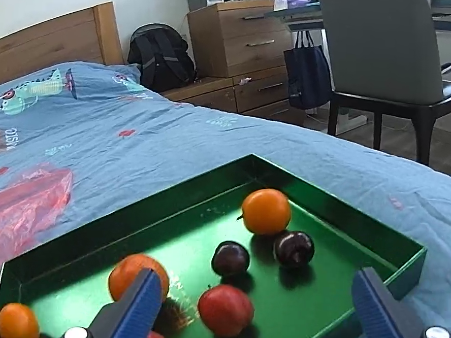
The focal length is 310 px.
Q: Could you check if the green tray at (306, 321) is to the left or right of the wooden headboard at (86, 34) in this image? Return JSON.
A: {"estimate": "right"}
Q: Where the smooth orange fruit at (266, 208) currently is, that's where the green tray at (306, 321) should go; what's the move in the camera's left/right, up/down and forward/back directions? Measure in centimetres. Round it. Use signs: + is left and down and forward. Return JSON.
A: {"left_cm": 2, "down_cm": -7, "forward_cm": 6}
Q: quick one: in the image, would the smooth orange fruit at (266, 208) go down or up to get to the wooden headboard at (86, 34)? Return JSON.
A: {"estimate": "up"}
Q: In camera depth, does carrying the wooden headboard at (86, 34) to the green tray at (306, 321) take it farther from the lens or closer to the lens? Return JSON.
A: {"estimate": "closer"}
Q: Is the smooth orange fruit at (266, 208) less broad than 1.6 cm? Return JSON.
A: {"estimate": false}
